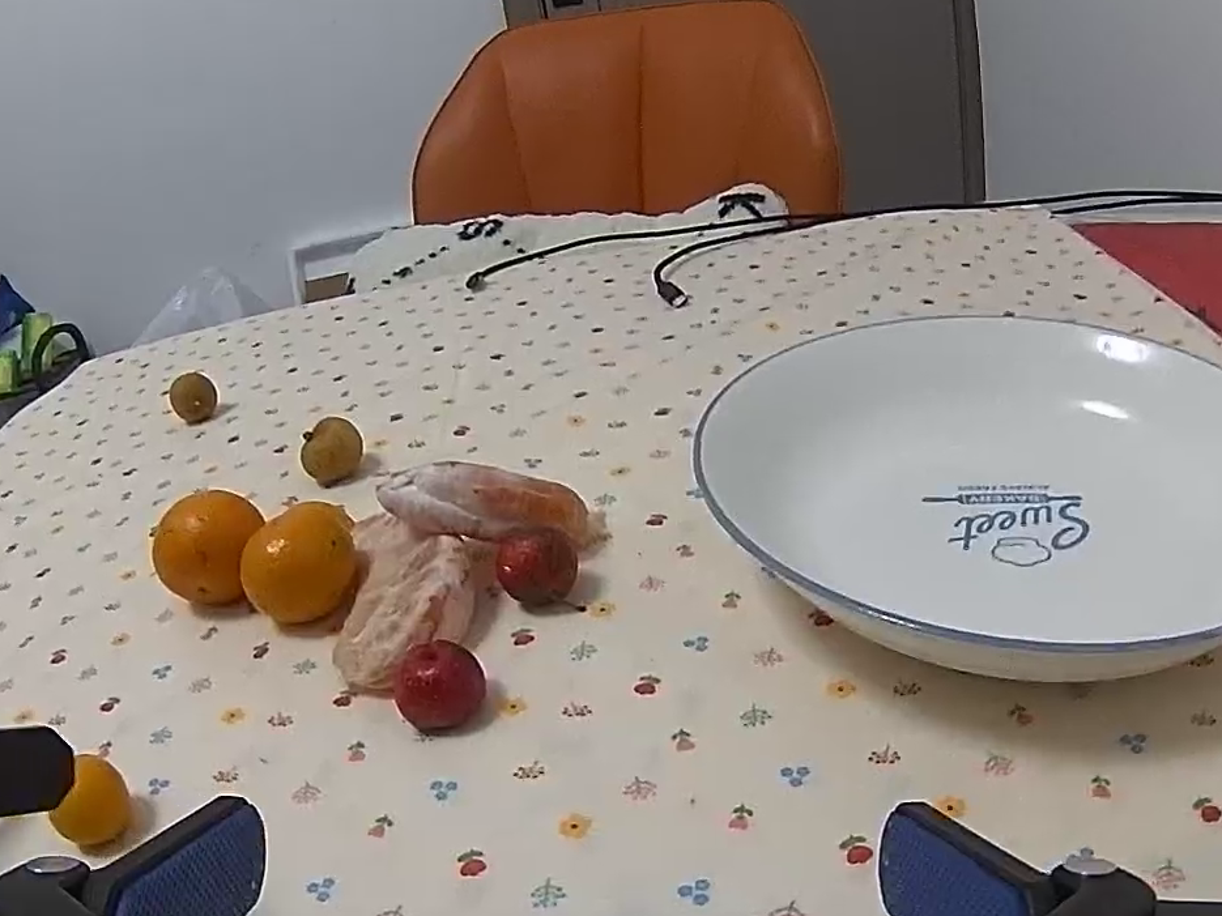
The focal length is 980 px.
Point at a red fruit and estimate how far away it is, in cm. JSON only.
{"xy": [442, 686], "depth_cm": 26.3}
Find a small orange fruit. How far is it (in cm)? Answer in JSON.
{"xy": [201, 539], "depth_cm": 32.4}
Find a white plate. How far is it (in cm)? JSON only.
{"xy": [1000, 497], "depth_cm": 31.1}
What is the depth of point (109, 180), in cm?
172.9
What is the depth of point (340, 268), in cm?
180.0
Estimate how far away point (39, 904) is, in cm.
7.8
